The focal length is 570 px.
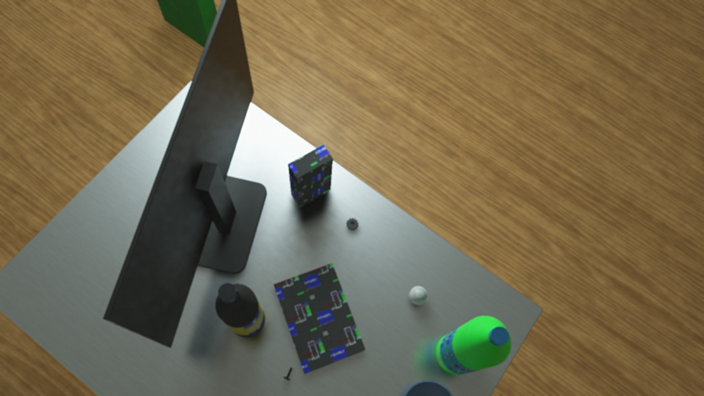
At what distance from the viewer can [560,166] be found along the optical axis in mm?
2387

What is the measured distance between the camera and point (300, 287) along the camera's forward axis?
124.9cm

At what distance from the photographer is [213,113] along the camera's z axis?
104.4 cm

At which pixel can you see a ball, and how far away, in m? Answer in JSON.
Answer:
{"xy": [418, 295], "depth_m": 1.231}

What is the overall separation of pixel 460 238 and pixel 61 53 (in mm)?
1835

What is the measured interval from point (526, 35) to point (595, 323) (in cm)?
129.3

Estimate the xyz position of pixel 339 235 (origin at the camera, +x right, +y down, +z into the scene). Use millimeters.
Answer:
(-30, 85, 1308)

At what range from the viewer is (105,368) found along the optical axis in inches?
46.41

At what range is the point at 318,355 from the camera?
120.2 centimetres

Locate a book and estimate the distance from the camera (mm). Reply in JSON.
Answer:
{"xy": [318, 318], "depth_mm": 1228}

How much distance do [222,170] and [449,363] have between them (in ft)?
1.991

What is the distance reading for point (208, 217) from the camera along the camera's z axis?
1.175m

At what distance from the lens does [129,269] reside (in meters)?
0.811

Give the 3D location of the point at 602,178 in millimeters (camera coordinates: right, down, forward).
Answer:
(1036, -80, 2378)

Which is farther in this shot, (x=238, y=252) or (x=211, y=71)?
(x=238, y=252)

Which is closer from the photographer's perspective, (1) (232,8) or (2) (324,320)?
(1) (232,8)

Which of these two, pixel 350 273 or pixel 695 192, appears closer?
pixel 350 273

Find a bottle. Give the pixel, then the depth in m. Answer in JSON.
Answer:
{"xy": [474, 346], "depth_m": 0.987}

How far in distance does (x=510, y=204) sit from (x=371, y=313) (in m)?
1.238

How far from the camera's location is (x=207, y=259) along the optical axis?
1260 millimetres
